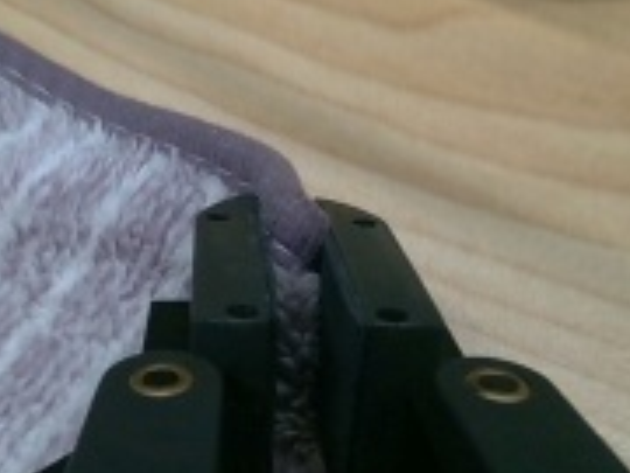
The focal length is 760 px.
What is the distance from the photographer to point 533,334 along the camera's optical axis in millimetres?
120

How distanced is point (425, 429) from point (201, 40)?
10.5 centimetres

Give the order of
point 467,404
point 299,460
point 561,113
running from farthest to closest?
point 561,113, point 299,460, point 467,404

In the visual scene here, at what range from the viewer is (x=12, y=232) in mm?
106

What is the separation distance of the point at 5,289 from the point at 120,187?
0.87 inches

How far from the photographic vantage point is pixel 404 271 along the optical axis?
0.282 ft

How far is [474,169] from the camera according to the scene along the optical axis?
0.448 feet

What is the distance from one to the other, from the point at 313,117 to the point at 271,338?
74 millimetres

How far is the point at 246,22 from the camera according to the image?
6.13 inches

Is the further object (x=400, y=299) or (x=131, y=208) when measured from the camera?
(x=131, y=208)

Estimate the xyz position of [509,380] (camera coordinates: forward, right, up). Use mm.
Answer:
(73, 18, -13)

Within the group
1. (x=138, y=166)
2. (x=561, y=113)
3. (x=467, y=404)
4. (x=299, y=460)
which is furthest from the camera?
(x=561, y=113)

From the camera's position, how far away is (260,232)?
9.3cm

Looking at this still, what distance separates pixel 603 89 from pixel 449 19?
32 millimetres

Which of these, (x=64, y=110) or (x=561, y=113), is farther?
(x=561, y=113)

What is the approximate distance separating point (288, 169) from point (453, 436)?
51mm

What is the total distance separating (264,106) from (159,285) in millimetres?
55

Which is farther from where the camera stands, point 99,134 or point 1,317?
point 99,134

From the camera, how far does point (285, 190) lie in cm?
10.3

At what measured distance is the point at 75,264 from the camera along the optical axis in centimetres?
10.2

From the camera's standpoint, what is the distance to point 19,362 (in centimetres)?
9.4

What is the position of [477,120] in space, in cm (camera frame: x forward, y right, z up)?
(14.3, 2.9, 2.1)

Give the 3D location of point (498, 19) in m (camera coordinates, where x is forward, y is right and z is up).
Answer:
(0.157, 0.036, 0.043)
